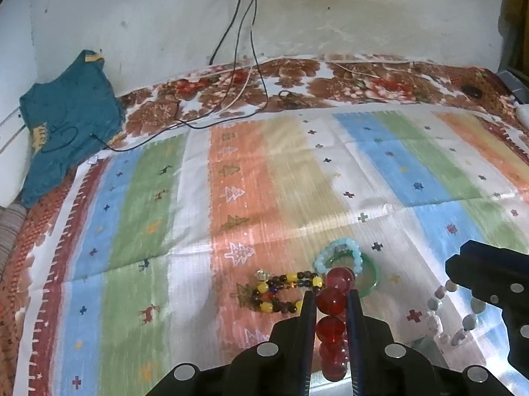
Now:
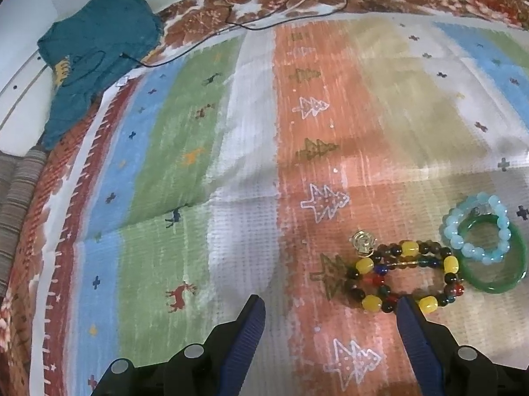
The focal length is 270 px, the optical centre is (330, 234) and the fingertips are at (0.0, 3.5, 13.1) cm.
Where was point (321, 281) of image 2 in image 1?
[237, 297]
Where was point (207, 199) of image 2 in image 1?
[166, 253]
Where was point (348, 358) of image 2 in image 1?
[254, 340]
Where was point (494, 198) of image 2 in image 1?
[350, 240]
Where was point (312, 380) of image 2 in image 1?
[231, 353]
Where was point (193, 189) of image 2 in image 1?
[156, 248]
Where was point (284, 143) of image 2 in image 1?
[214, 219]
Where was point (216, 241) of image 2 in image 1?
[173, 278]
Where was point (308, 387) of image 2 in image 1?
[229, 357]
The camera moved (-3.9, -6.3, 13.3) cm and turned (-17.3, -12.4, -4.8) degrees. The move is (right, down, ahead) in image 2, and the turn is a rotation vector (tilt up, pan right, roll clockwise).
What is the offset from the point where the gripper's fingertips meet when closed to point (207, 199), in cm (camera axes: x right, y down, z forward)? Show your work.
Same point in image 1: (166, 253)
Lens distortion: too large to triangulate
Estimated depth ~ 23.8 cm
Right of the camera ~ -11.7 cm
Down from the camera ~ -3.3 cm
Offset = (right, down, depth) - fingertips = (-11.7, -3.3, 23.8) - (0.0, 3.5, 13.1) = (-11.7, -6.8, 10.7) cm
Is that point where the fingertips would close? no
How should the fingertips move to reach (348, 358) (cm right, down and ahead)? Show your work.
Same point in image 1: (254, 340)
Lens distortion: significant, but it mostly cancels in the depth
With the camera's turn undone = (254, 340) rotated by (17.3, 12.4, 4.8) degrees = (313, 248)
Disparity in y = 248 - 358 = -110 px
Pixels from centre = 248 - 234 = 14 px
Depth = (focal length * move down - pixels from centre * move ahead) / disparity = (270 * (-6.3) - 14 * 13.3) / (-110) = (-1701 - 186.2) / (-110) = -1887.2 / (-110) = 17.2 cm
Right of the camera ~ 1.3 cm
Down from the camera ~ 8.6 cm
Offset = (right, down, depth) - fingertips = (1.3, 8.6, 17.2) - (0.0, 3.5, 13.1) = (1.3, 5.1, 4.1) cm
Is that point where the fingertips would close? no
